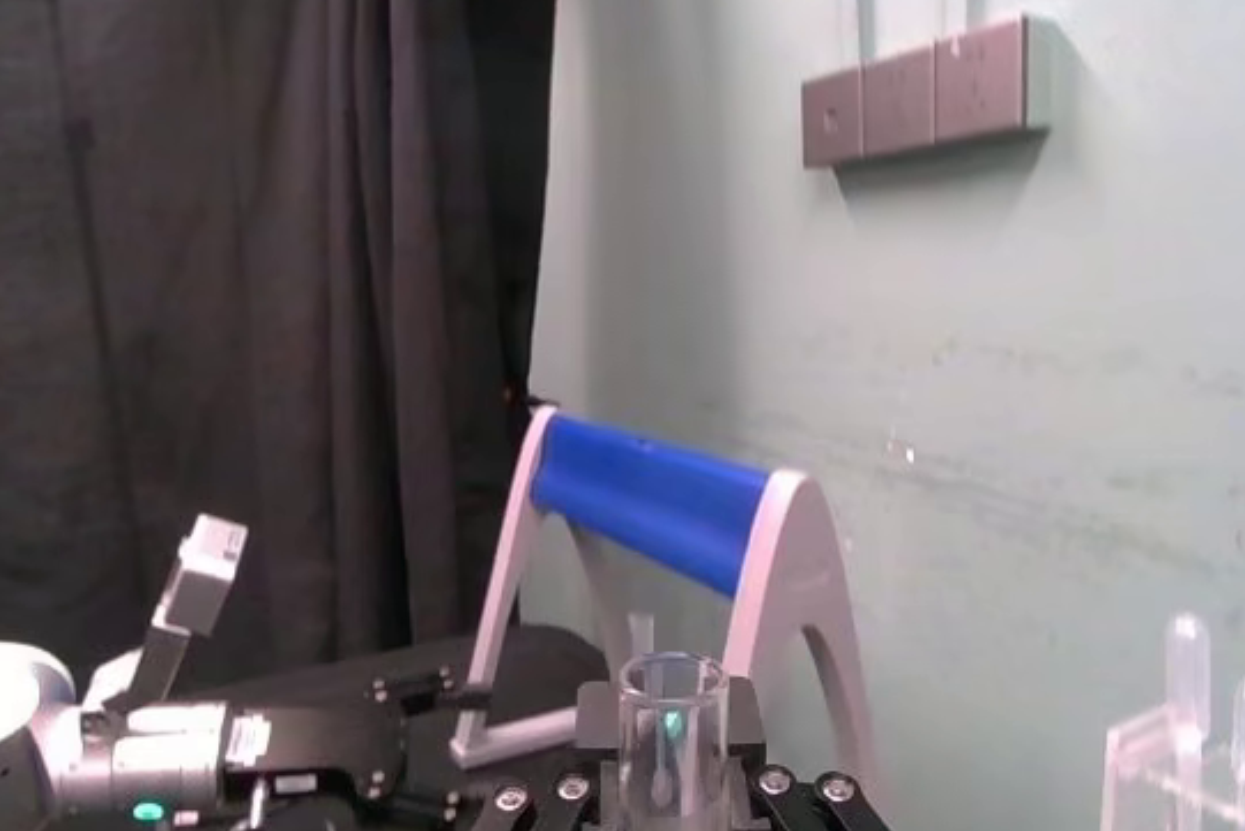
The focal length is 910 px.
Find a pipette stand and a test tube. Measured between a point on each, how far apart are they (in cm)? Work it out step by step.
Pipette stand: pixel (744, 530), depth ≈ 49.0 cm
Test tube: pixel (677, 795), depth ≈ 14.5 cm
Difference in the image plane ≈ 6.2 cm
Depth difference = 49.0 - 14.5 = 34.5 cm
Straight-line distance = sqrt(difference in the image plane^2 + depth difference^2) = sqrt(6.2^2 + 34.5^2) = 35.1 cm
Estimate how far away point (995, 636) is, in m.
0.817
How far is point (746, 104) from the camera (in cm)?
106.1
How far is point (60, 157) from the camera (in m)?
1.169
